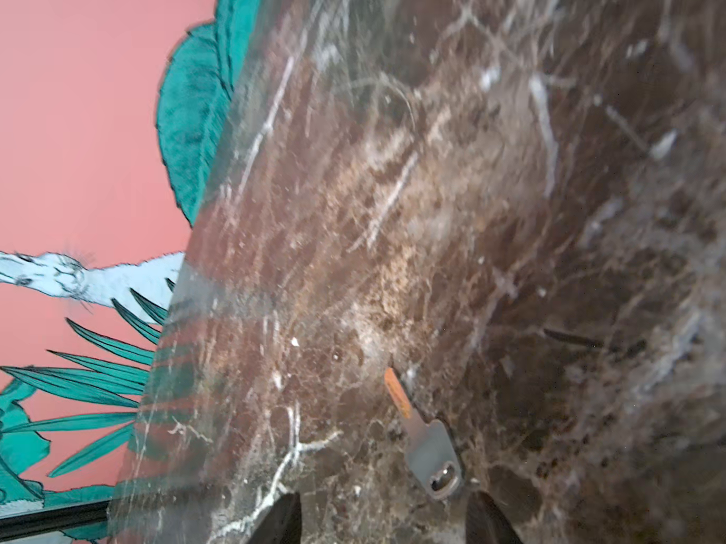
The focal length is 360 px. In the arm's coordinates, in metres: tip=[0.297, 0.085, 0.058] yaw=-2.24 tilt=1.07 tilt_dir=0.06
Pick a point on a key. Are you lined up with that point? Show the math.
Key: at (427, 446)
Spot straight below the gripper: (474, 487)
Gap right in the image ≈ -0.018 m
Gap up in the image ≈ 0.011 m
Image right, in the arm's axes = (cos(yaw), sin(yaw)) = (cos(-2.24), sin(-2.24)) = (-0.620, -0.784)
Image up, in the arm's axes = (-sin(yaw), cos(yaw)) = (0.784, -0.620)
Move = gap right × image right + gap up × image up = -0.018 × (-0.620, -0.784) + 0.011 × (0.784, -0.620) = (0.020, 0.007) m
New position = tip + move = (0.297, 0.085) + (0.020, 0.007) = (0.317, 0.092) m
Distance to move = √(0.020² + 0.007²) = 0.021 m
Lined up (within 0.02 m)? 0.021 ≥ 0.02, so no
